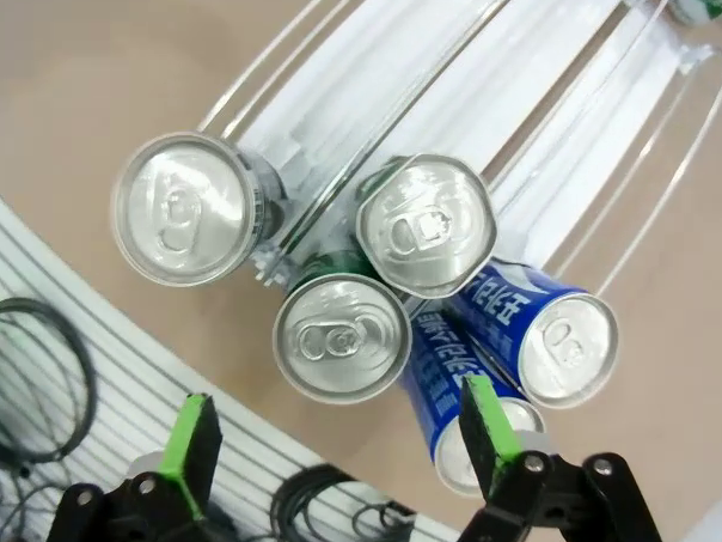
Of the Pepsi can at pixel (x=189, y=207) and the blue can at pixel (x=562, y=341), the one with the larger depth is the blue can.
